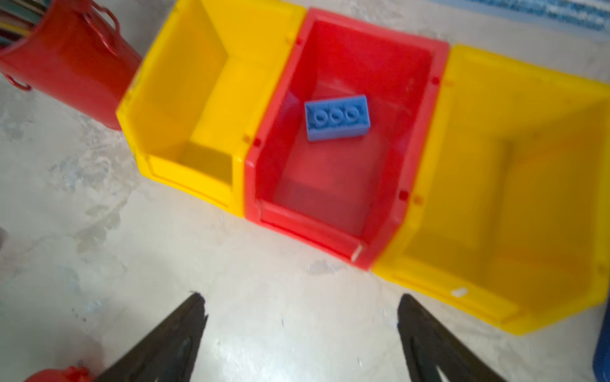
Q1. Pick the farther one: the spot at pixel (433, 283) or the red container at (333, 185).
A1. Looks like the red container at (333, 185).

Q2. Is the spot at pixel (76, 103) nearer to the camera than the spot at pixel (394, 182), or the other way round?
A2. The closer one is the spot at pixel (394, 182).

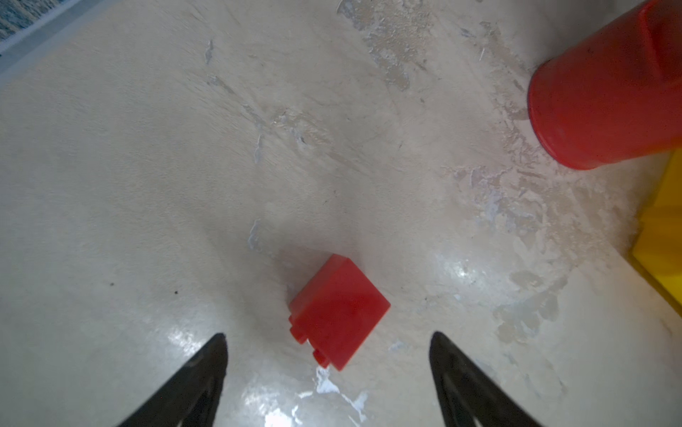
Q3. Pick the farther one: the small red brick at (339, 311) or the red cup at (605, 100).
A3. Looks like the red cup.

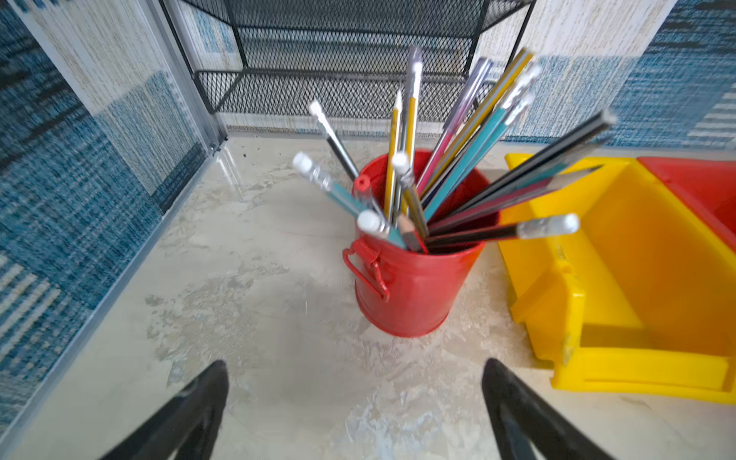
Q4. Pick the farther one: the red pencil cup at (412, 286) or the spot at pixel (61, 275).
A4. Looks like the spot at pixel (61, 275).

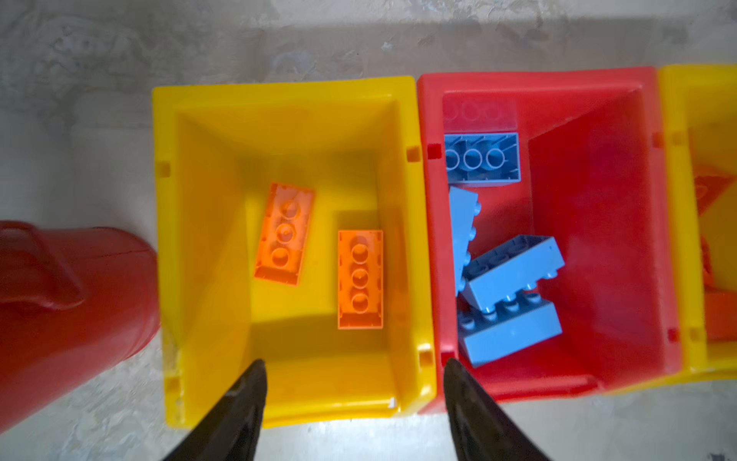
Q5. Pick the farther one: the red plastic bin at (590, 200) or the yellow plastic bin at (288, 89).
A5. Looks like the red plastic bin.

